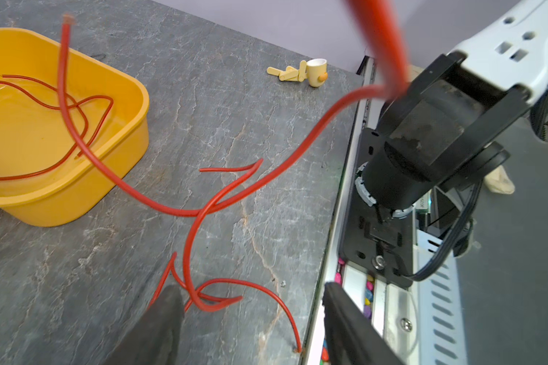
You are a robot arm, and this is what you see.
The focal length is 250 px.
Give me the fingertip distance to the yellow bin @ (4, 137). about 33.8 cm
